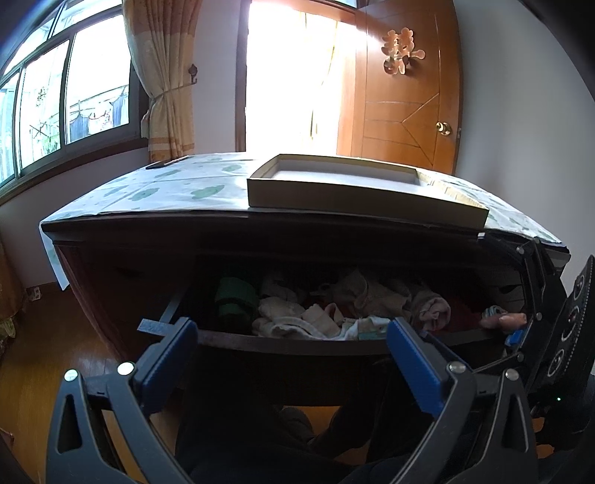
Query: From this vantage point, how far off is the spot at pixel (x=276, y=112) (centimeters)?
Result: 238.4 centimeters
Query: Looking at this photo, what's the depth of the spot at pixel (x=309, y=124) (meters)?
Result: 2.596 meters
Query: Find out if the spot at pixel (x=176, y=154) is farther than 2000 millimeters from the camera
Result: no
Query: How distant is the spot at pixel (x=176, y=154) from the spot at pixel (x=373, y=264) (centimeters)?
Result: 108.8 centimeters
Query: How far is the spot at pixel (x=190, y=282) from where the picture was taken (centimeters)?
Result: 23.3 centimeters
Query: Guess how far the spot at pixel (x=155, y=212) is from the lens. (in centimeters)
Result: 22.7 centimeters
